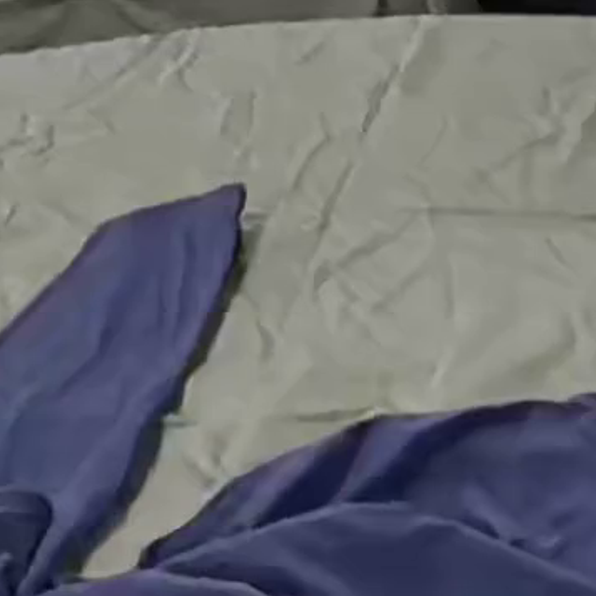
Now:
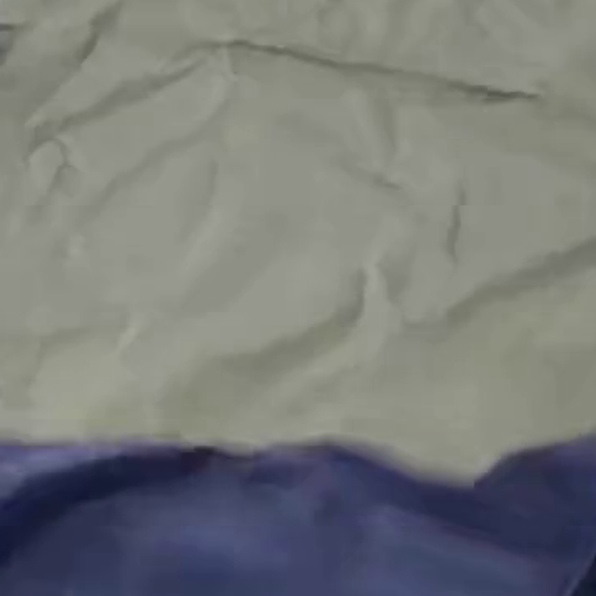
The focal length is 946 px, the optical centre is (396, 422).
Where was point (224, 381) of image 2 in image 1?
[512, 379]
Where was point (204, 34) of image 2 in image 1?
[405, 205]
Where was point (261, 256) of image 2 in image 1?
[505, 319]
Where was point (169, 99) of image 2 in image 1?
[402, 245]
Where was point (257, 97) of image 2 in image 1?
[460, 238]
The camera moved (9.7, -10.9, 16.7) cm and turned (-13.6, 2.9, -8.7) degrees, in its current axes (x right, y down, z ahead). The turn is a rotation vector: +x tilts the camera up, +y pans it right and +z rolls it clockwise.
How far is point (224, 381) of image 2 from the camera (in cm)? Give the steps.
Same point in image 1: (512, 379)
Lens distortion: small
With the camera's turn undone = (512, 379) rotated by (13.6, -2.9, 8.7) degrees = (490, 164)
Shift in x = 490 - 224 = 266 px
Pixels from centre = 490 - 396 = 94 px
Depth = (focal length * move right - pixels from centre * move ahead) / shift = (946 * 9.7 - 94 * 16.7) / 266 = (9176.2 - 1569.8) / 266 = 7606.4 / 266 = 28.6 cm
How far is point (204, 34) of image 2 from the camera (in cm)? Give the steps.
Same point in image 1: (405, 205)
Lens distortion: too large to triangulate
Depth ≈ 40.6 cm
